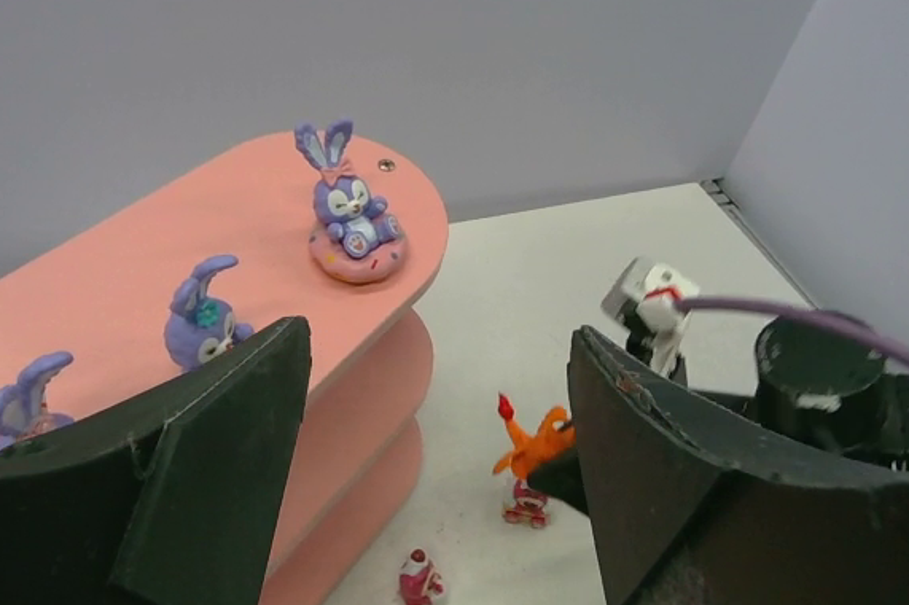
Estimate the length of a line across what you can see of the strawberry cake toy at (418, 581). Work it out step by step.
Real span ≈ 4.0 cm
Endpoints: (398, 588), (440, 575)
Span in pixels = √((440 - 398)² + (588 - 575)²) = 44 px
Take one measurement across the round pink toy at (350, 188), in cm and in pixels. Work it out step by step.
Real span ≈ 9.7 cm
Endpoints: (342, 121), (362, 282)
Span in pixels = √((362 - 342)² + (282 - 121)²) = 162 px
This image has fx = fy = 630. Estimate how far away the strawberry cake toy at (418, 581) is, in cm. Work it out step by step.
Distance = focal length · real span / span in pixels = 630 · 4.0 / 44 = 57.3 cm
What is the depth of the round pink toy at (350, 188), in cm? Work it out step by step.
Distance = focal length · real span / span in pixels = 630 · 9.7 / 162 = 37.7 cm
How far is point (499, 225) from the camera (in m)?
0.97
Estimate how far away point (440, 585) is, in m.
0.58
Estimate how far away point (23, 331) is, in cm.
33.2
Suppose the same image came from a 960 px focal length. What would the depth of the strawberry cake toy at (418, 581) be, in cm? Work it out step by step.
Distance = focal length · real span / span in pixels = 960 · 4.0 / 44 = 87.3 cm
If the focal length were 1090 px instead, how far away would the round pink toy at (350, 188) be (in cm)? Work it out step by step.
Distance = focal length · real span / span in pixels = 1090 · 9.7 / 162 = 65.3 cm
